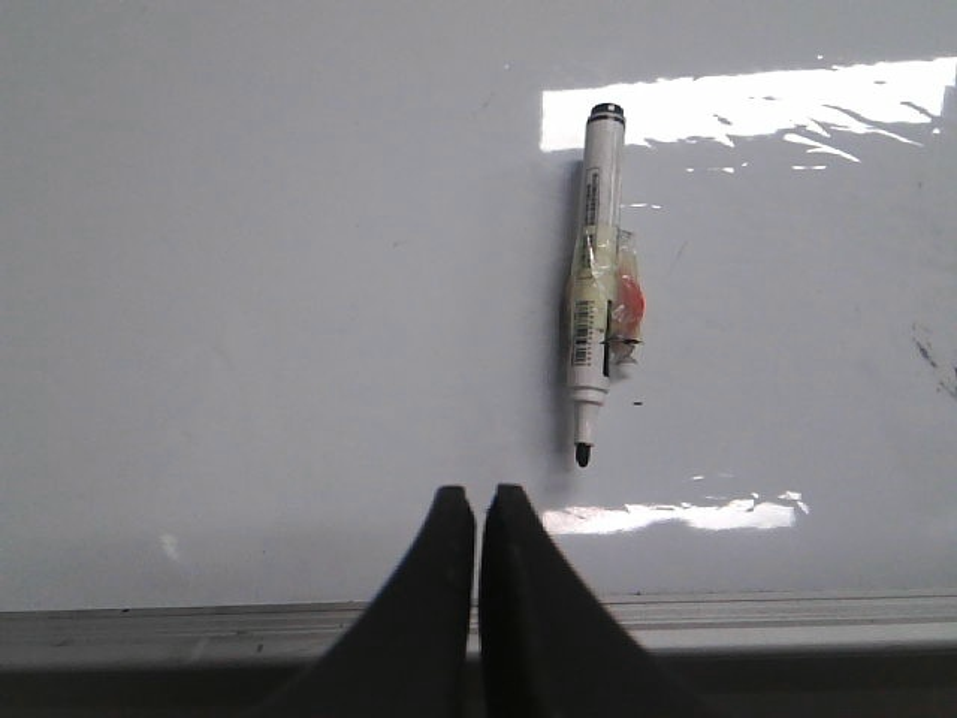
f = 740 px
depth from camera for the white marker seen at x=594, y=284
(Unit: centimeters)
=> 26.1 cm.
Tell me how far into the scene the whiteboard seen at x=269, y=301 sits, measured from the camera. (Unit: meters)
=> 0.282 m.
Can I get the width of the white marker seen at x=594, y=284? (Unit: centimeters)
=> 1.6 cm.
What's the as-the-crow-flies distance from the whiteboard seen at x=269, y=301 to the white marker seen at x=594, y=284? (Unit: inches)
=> 4.8 in.
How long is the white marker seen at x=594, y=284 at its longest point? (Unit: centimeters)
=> 13.5 cm.
